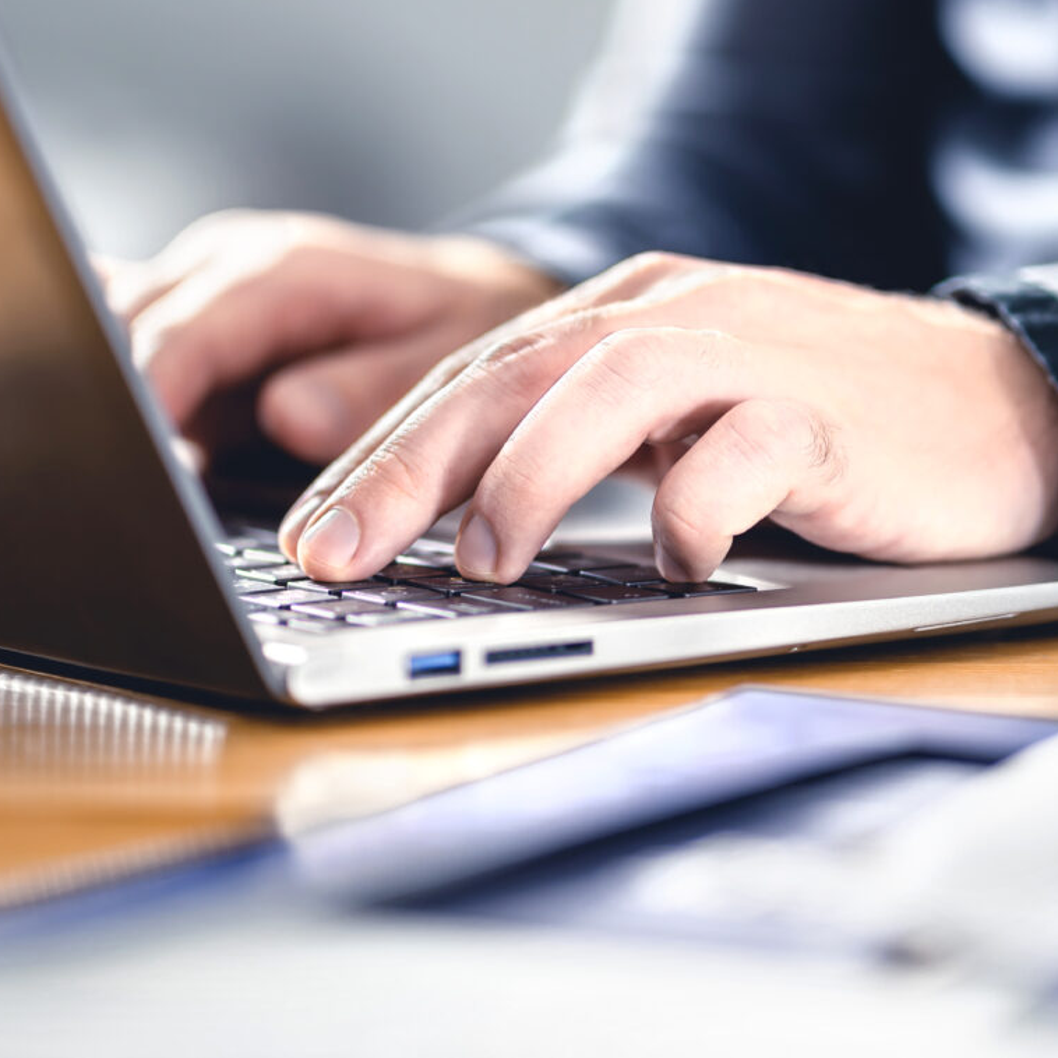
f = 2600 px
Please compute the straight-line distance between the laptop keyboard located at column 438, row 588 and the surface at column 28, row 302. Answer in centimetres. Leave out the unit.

14

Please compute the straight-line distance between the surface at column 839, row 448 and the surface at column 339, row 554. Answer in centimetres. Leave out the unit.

13

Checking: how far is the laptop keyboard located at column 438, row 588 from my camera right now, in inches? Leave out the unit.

23

